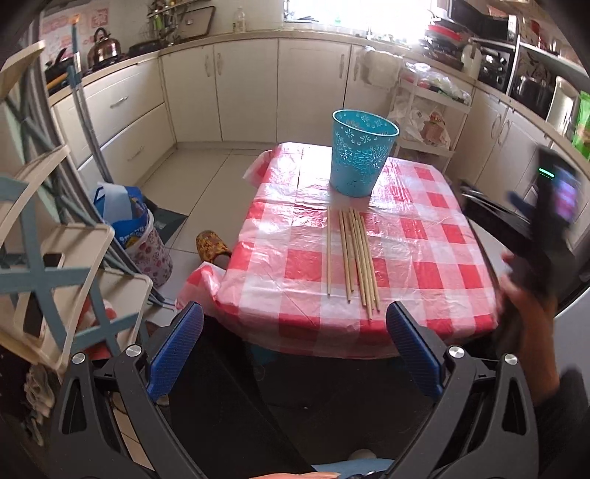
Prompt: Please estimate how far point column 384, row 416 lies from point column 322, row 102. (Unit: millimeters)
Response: 1446 millimeters

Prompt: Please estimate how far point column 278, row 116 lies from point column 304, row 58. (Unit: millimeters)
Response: 393 millimeters

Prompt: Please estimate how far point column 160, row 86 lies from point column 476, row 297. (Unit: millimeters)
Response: 1748 millimeters

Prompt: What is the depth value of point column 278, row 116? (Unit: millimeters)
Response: 1198 millimeters

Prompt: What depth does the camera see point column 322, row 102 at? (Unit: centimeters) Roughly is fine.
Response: 110 centimeters

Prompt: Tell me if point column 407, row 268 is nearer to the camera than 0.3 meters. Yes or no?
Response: No

